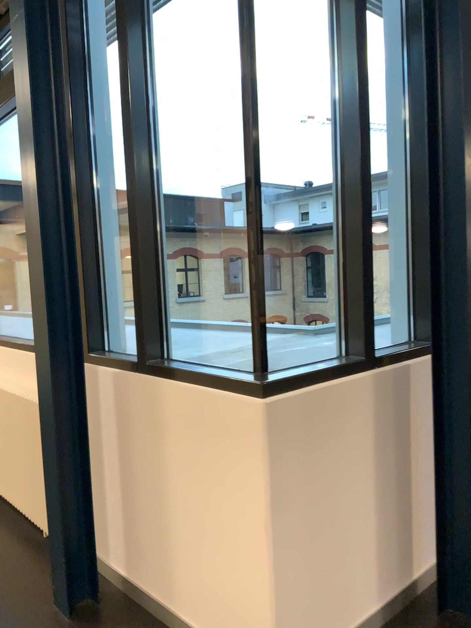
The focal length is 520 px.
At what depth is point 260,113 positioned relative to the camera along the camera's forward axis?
391 centimetres

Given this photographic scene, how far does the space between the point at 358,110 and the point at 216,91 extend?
272 cm

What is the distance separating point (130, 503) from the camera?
241 cm

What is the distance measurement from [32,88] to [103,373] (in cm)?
131

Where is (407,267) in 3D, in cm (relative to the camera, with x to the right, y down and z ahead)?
(83, -19, 253)

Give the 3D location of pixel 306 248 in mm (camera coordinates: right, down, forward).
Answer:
(301, -248, 2188)

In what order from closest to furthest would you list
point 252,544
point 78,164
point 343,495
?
1. point 252,544
2. point 343,495
3. point 78,164

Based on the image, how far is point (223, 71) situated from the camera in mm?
4461

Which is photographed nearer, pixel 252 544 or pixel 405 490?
pixel 252 544

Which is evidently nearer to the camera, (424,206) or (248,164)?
(248,164)

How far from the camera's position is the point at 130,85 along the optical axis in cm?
218

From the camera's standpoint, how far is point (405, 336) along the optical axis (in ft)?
8.36

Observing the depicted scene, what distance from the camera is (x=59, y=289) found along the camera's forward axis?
231 centimetres

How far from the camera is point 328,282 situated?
2195 mm

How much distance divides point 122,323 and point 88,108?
1.09 meters

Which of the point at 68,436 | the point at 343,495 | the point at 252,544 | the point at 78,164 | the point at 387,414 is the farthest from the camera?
the point at 78,164

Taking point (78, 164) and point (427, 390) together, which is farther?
point (78, 164)

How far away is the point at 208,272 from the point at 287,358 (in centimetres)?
59

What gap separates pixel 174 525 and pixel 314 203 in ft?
4.75

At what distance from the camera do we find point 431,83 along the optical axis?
2.11 m

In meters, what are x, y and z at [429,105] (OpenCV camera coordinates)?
(0.79, -0.82, 2.12)

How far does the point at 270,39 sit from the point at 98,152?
1802 mm

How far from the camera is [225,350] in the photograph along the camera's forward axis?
218 cm
